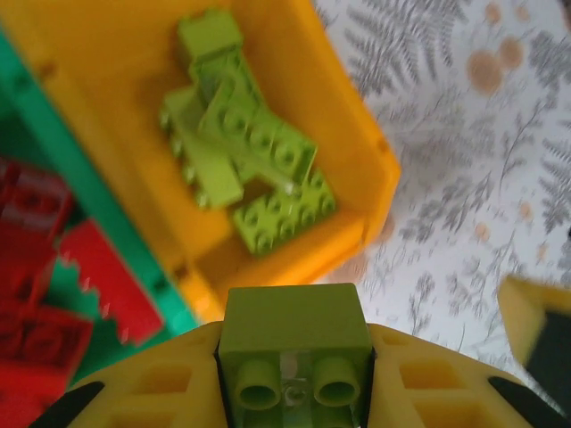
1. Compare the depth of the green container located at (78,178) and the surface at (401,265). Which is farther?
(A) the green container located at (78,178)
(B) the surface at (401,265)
B
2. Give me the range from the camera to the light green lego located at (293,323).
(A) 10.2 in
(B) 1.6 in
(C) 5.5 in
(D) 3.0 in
D
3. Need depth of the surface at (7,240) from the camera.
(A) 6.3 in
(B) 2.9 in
A
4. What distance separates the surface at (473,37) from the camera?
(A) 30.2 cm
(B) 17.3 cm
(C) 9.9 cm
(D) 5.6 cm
A
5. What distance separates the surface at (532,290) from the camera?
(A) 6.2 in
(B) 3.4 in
A
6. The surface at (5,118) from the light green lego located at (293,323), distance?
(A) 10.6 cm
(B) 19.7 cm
B
